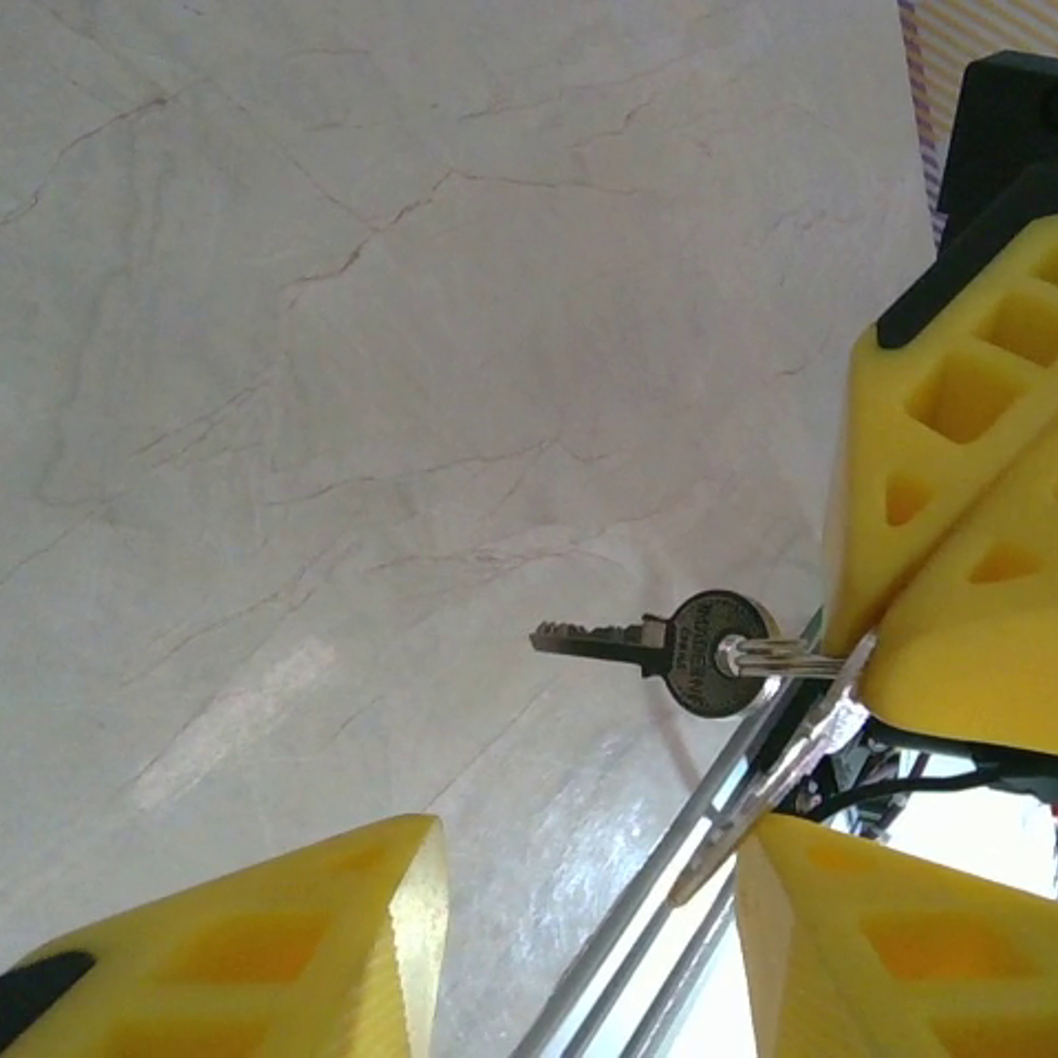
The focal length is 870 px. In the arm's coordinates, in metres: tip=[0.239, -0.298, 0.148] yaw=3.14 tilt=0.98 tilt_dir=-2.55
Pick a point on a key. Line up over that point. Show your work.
Key: at (677, 649)
Going straight down, the gripper lands at: (90, 721)
Error right in the picture ≈ 0.017 m
Error up in the picture ≈ 0.021 m
Picture right, in the arm's axes = (cos(yaw), sin(yaw)) = (cos(3.14), sin(3.14)) = (-1.000, 0.002)
Picture up, in the arm's axes = (-sin(yaw), cos(yaw)) = (-0.002, -1.000)
Move = error right × picture right + error up × picture up = 0.017 × (-1.000, 0.002) + 0.021 × (-0.002, -1.000) = (-0.017, -0.021) m
Goal = tip + move = (0.239, -0.298) + (-0.017, -0.021) = (0.222, -0.319) m
Length of the move = √((-0.017)² + (-0.021)²) = 0.027 m
Lined up before moving (within 0.02 m)? 0.027 ≥ 0.02, so no
